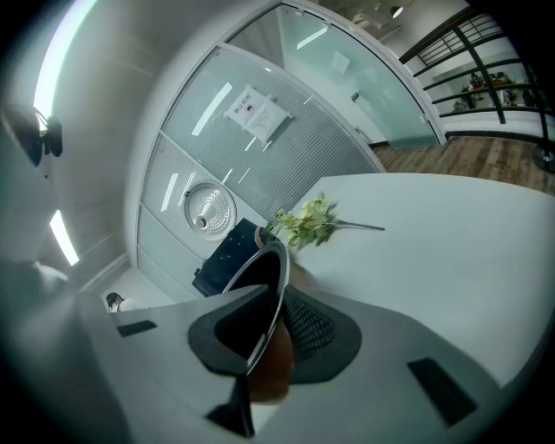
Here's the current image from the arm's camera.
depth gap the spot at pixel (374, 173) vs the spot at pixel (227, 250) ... 705 mm
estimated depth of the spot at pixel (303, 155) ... 1029 mm
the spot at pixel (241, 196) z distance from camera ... 1221 mm
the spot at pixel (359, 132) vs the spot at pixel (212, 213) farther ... the spot at pixel (359, 132)
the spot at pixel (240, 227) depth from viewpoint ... 350 mm
